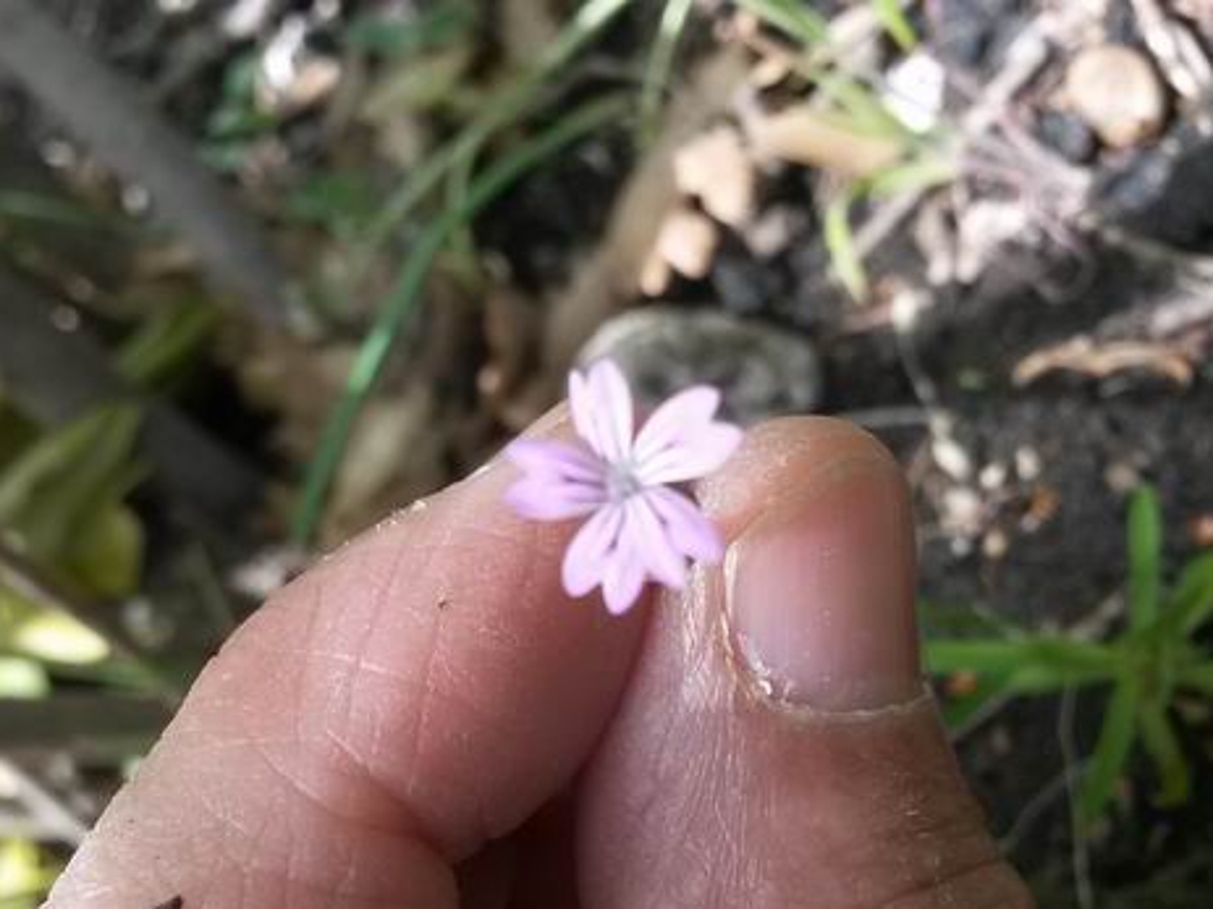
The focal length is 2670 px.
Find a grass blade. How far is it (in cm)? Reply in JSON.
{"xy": [412, 289], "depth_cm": 51.4}
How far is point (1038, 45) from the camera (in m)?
0.491
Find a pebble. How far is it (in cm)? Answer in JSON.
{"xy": [1117, 95], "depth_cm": 47.7}
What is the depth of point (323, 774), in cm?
36.5
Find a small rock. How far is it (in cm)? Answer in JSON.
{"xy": [711, 360], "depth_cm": 51.1}
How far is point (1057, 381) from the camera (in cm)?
48.3
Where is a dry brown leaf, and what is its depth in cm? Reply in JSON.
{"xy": [632, 223], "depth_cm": 54.2}
